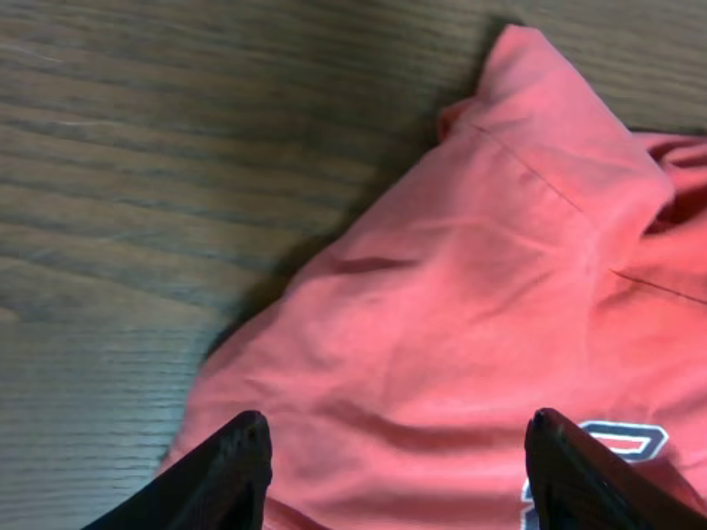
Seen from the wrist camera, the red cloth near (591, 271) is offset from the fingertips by 2.8 inches right.
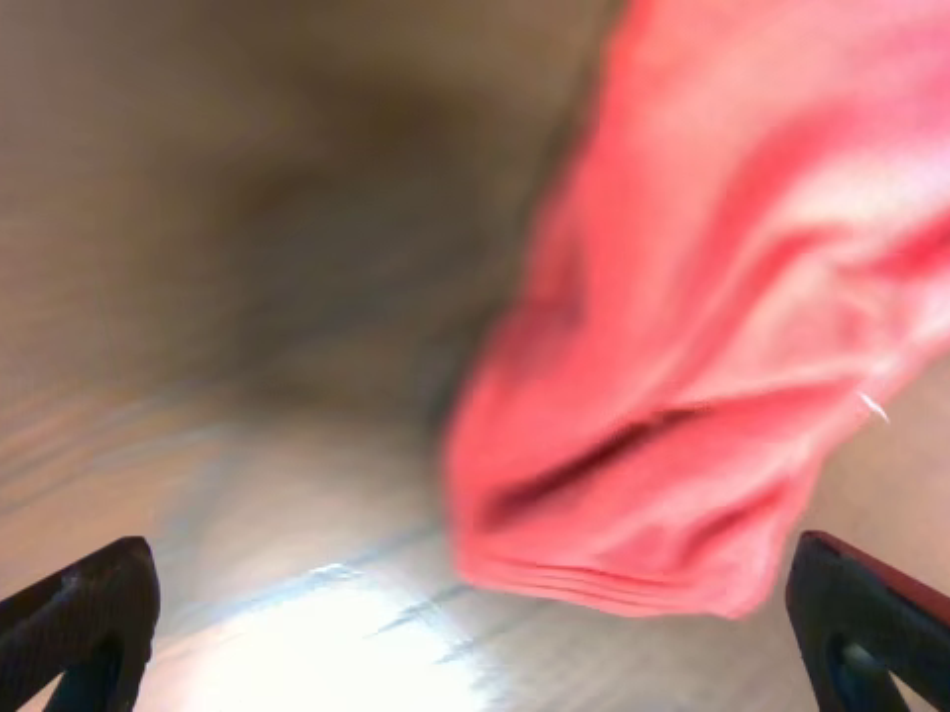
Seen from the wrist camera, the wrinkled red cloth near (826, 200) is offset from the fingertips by 4.8 inches right.
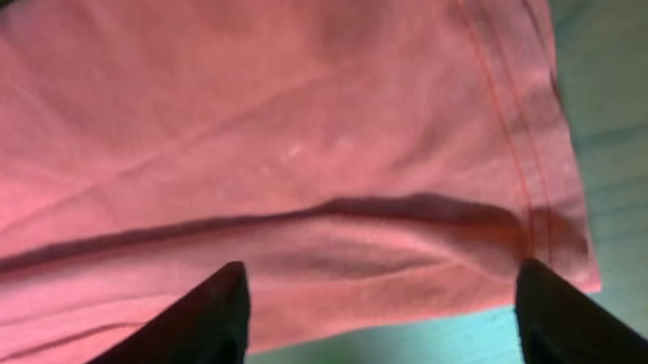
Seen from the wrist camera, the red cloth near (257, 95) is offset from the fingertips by 1.6 inches left.
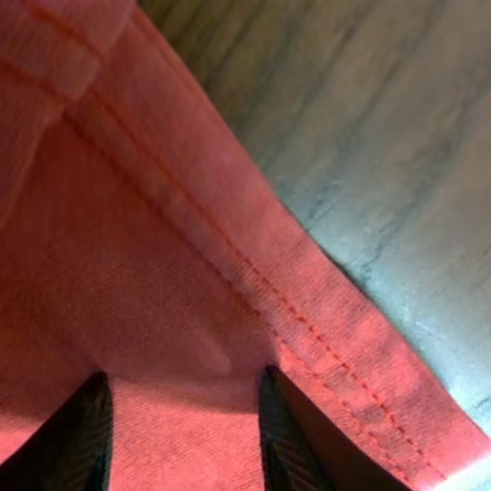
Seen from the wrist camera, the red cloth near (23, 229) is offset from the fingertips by 1.1 inches left.
